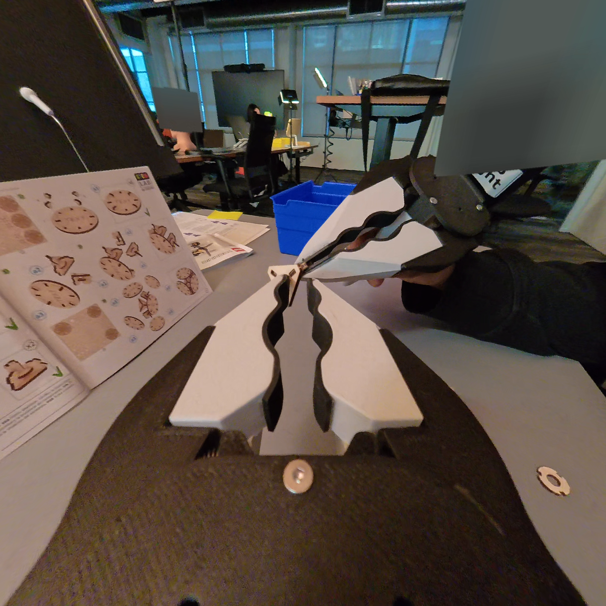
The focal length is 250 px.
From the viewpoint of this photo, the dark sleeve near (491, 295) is 10.6 inches away.
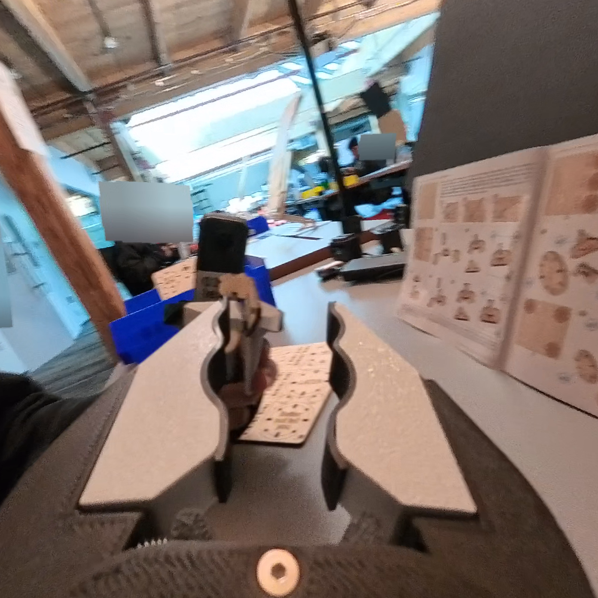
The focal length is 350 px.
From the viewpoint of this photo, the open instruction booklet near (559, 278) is 9.9 inches away.
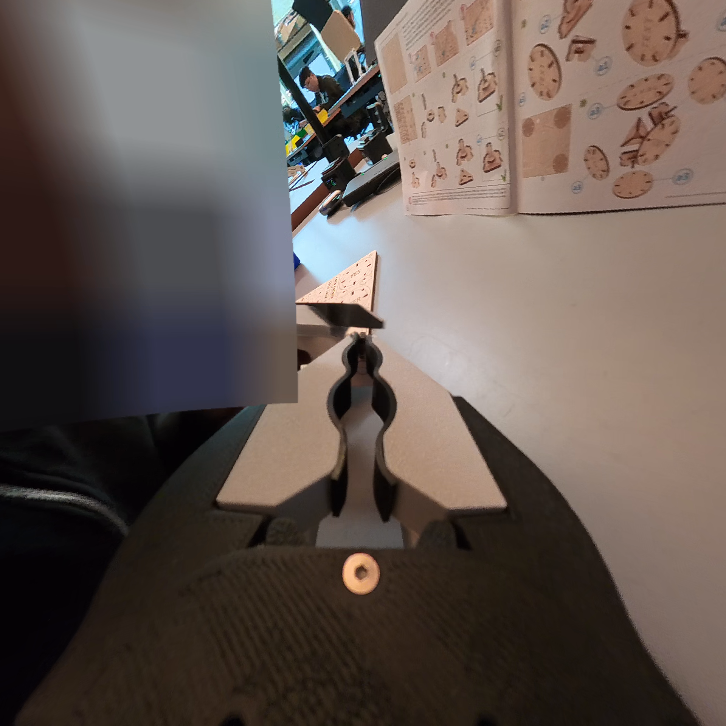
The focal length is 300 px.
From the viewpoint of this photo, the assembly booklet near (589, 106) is 7.1 inches away.
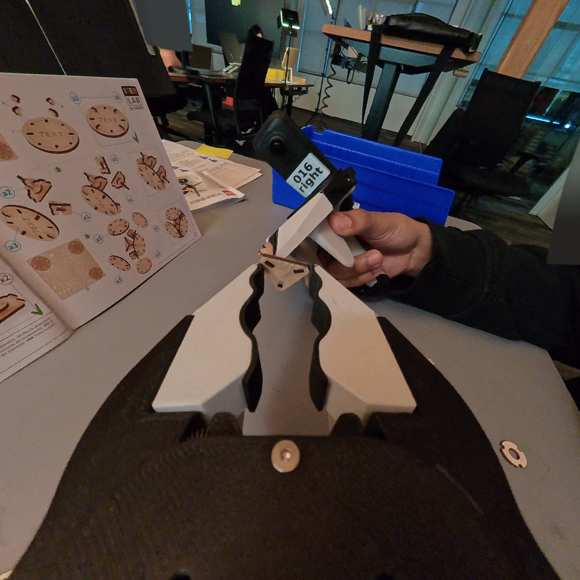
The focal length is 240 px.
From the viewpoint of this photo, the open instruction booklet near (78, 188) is 8.0 inches away.
